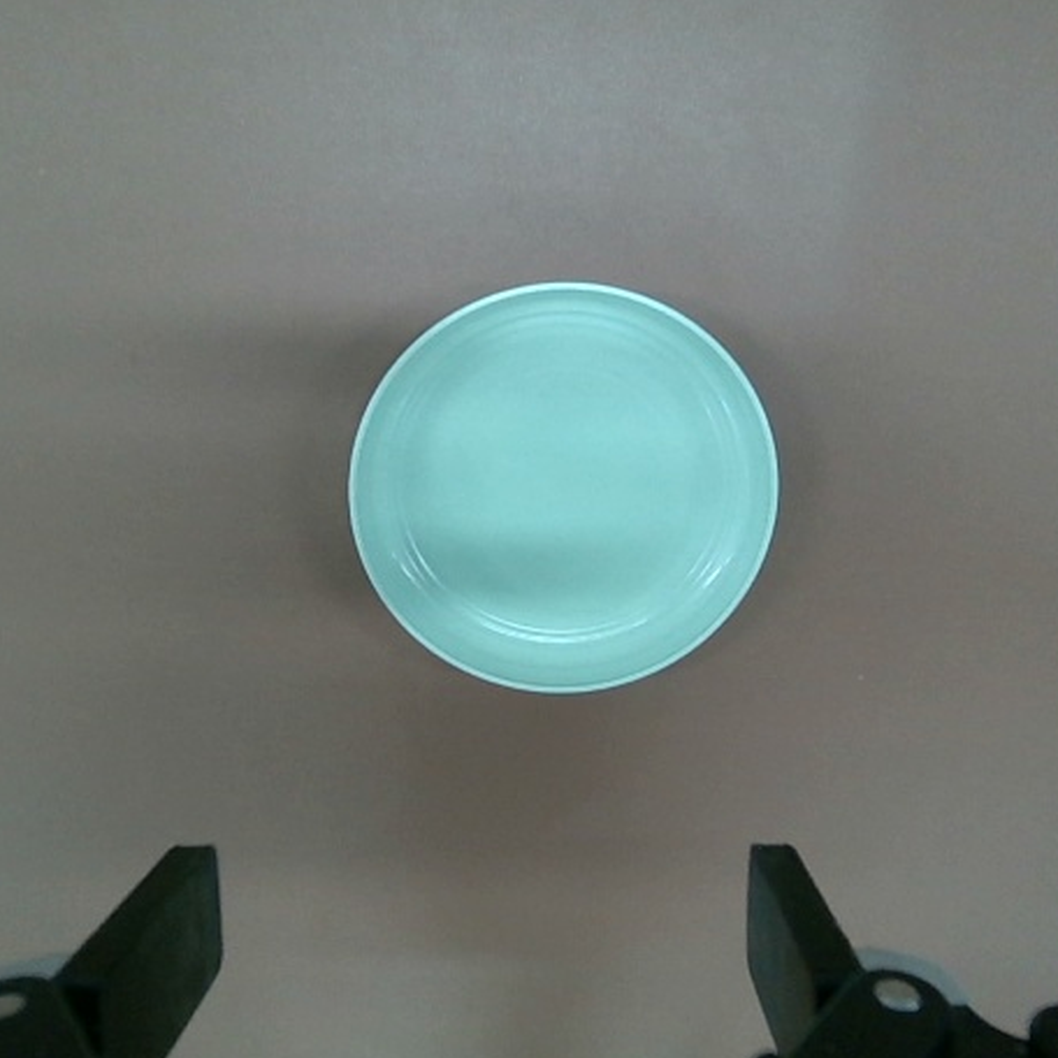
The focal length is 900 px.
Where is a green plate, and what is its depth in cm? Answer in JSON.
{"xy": [564, 462], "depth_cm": 43.1}
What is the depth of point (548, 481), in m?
0.434
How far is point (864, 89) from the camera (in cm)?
38.6
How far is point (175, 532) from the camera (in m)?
0.440
